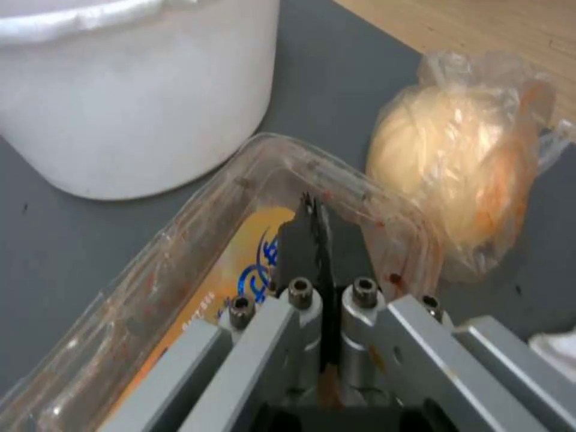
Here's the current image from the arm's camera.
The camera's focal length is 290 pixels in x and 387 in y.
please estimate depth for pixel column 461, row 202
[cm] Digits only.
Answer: 13.8
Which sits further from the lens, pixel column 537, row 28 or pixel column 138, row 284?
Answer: pixel column 537, row 28
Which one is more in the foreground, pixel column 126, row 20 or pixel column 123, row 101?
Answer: pixel column 126, row 20
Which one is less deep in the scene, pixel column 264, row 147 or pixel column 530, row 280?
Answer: pixel column 530, row 280
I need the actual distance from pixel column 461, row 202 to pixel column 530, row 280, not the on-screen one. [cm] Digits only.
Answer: 5.7
